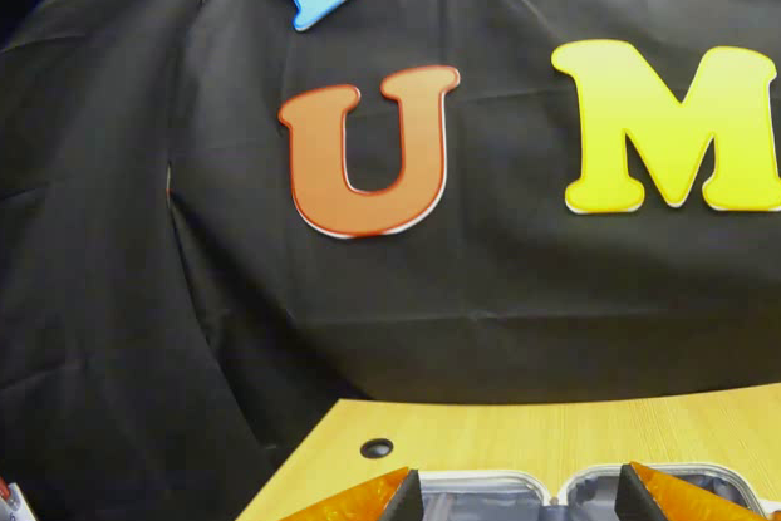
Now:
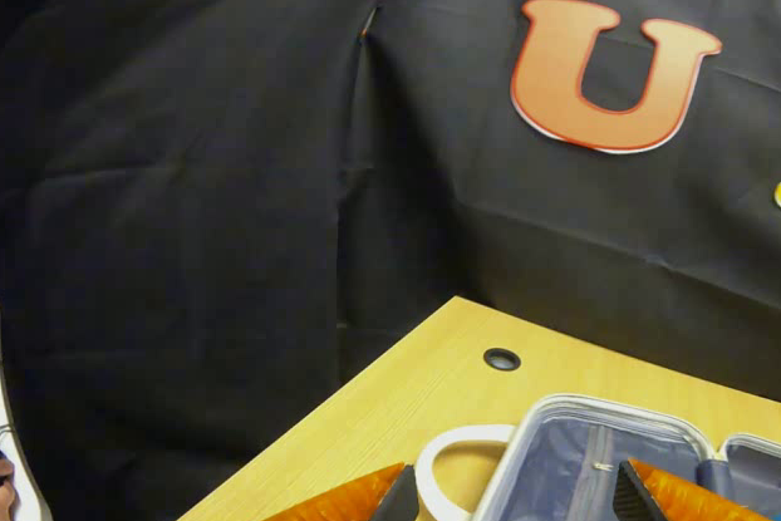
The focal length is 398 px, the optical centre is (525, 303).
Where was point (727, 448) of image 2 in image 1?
[572, 488]
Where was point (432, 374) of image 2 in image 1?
[318, 478]
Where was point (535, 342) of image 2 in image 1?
[408, 422]
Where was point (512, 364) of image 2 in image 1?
[388, 449]
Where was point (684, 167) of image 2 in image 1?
[468, 215]
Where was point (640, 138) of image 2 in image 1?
[417, 205]
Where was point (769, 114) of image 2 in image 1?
[528, 123]
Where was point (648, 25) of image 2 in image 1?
[386, 85]
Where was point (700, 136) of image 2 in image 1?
[470, 177]
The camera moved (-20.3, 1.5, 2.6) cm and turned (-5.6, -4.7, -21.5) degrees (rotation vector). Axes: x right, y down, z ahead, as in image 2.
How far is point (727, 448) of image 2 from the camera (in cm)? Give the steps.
Same point in image 1: (572, 488)
Lens distortion: too large to triangulate
Depth ≈ 36.2 cm
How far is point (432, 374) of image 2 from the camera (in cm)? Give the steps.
Same point in image 1: (318, 478)
Lens distortion: too large to triangulate
Depth ≈ 45.7 cm
